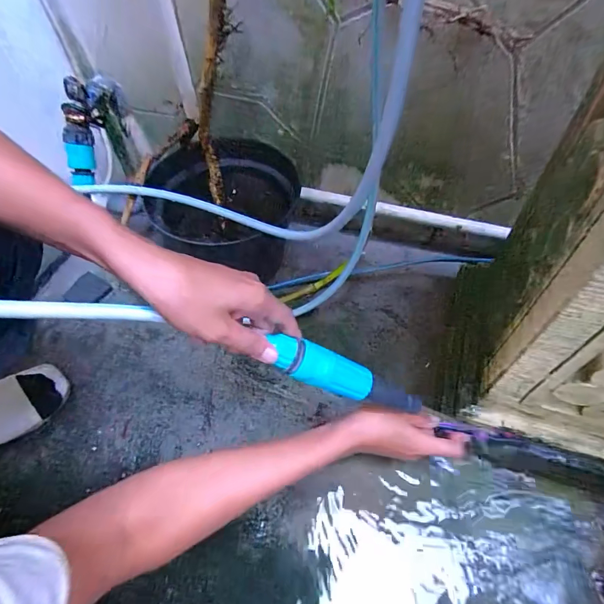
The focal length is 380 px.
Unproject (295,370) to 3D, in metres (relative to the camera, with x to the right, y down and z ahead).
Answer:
(-0.005, 0.057, 0.313)

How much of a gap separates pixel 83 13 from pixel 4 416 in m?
0.595

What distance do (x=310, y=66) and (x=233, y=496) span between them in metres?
0.547

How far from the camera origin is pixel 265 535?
0.450 metres

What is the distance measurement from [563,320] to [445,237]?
0.388 metres

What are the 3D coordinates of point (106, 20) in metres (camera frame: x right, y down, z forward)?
(-0.298, -0.429, 0.574)

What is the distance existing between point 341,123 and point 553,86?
0.899 ft

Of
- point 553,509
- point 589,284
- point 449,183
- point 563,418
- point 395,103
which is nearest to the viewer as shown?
point 589,284

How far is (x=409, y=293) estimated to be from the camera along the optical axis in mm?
652

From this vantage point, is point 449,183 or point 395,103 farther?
point 449,183

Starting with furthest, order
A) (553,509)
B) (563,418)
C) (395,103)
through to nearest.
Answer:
(395,103) → (553,509) → (563,418)

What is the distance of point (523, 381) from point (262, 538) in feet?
1.123

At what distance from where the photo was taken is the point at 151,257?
25.0cm

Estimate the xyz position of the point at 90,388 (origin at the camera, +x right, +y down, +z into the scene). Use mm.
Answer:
(-312, 127, 556)

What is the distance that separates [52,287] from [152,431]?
30.7 centimetres

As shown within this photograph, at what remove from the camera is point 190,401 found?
21.29 inches

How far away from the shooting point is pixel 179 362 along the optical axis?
0.580m

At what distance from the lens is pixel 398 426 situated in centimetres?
38.5

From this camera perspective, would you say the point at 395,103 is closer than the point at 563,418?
No

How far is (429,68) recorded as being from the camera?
47.2 centimetres

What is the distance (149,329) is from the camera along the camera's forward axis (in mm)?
610

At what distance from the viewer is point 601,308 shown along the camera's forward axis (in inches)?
10.16

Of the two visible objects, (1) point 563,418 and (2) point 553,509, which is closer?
(1) point 563,418
